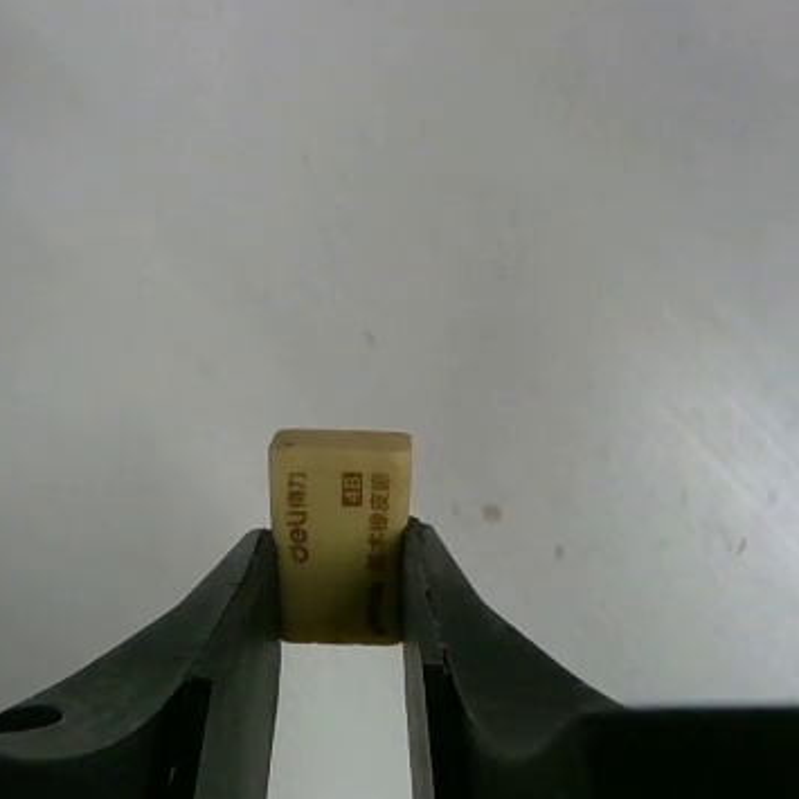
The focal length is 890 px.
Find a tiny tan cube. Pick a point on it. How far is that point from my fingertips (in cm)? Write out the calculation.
Where the fingertips would meet: at (344, 547), depth ~ 14.9 cm
Tiny tan cube: at (340, 527), depth ~ 13.8 cm
Forward = object depth - fingertip depth = 13.8 - 14.9 = -1.1 cm
Right of the fingertips ~ 0.0 cm
Down from the fingertips ~ -0.4 cm
Total distance = sqrt(forward**2 + right**2 + down**2) = sqrt((-1.1)**2 + 0.0**2 + (-0.4)**2) = 1.2 cm
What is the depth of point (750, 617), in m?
0.28
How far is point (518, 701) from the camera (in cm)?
7.7
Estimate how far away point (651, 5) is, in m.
0.31
